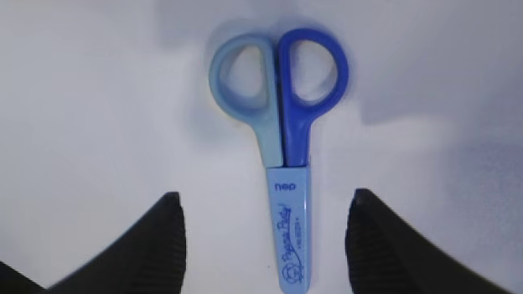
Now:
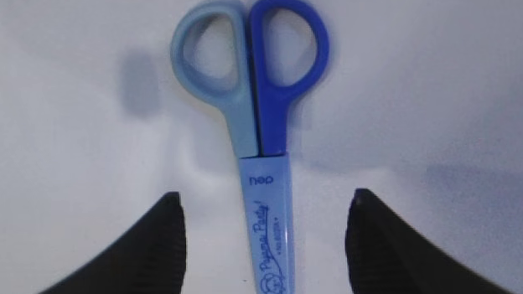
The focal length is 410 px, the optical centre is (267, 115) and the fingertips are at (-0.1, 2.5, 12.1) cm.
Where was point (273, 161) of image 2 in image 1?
[296, 171]
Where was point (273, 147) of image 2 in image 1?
[296, 158]
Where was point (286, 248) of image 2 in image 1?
[305, 243]
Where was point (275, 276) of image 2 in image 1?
[295, 266]
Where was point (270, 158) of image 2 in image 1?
[293, 168]
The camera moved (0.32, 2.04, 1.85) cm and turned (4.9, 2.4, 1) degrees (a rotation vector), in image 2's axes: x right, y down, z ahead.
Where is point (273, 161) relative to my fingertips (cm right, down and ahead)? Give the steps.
Same point in image 1: (296, 171)
Lens distortion: small
Without the rotation = (296, 171) rotated by (-4.9, -2.4, -1) degrees = (280, 207)
Shift in y = 207 - 161 = 46 px
Pixels from centre = 207 - 115 = 92 px
Depth = (focal length × move down - pixels from centre × move ahead) / shift = (410 × 2.04 - 92 × 1.85) / 46 = (836.4 - 170.2) / 46 = 666.2 / 46 = 14.5 cm
Right of the camera = (x - centre x) × depth / focal length = (273 - 267) × 14.5 / 410 = 0.2 cm
Down from the camera = (y - centre y) × depth / focal length = (161 - 115) × 14.5 / 410 = 1.6 cm
Offset = (right, down, depth) - fingertips = (0.2, 1.6, 14.5) - (-0.1, 2.5, 12.1) = (0.3, -0.9, 2.4) cm
If I closed now, would that point be between the fingertips? no
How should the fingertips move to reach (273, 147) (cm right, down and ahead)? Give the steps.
Same point in image 1: (296, 158)
Lens distortion: small
Without the rotation = (296, 158) rotated by (-4.9, -2.4, -1) degrees = (280, 193)
Shift in y = 193 - 147 = 46 px
Pixels from centre = 193 - 115 = 78 px
Depth = (focal length × move down - pixels from centre × move ahead) / shift = (410 × 2.04 - 78 × 1.85) / 46 = (836.4 - 144.3) / 46 = 692.1 / 46 = 15.0 cm
Right of the camera = (x - centre x) × depth / focal length = (273 - 267) × 15.0 / 410 = 0.2 cm
Down from the camera = (y - centre y) × depth / focal length = (147 - 115) × 15.0 / 410 = 1.2 cm
Offset = (right, down, depth) - fingertips = (0.2, 1.2, 15.0) - (-0.1, 2.5, 12.1) = (0.3, -1.3, 2.9) cm
If I closed now, would that point be between the fingertips? no
